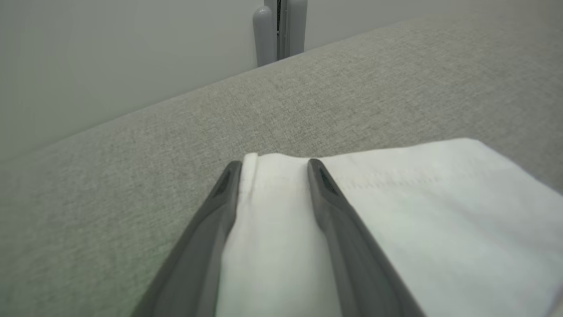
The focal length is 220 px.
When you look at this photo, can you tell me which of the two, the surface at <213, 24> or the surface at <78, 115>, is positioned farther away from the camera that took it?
the surface at <213, 24>
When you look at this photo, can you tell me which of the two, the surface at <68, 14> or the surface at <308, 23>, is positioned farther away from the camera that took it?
the surface at <308, 23>
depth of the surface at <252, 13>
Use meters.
0.403 m
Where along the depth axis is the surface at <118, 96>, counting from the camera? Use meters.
0.378 m
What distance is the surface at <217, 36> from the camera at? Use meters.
0.410 m
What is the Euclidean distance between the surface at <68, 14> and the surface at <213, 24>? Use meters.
0.215 m
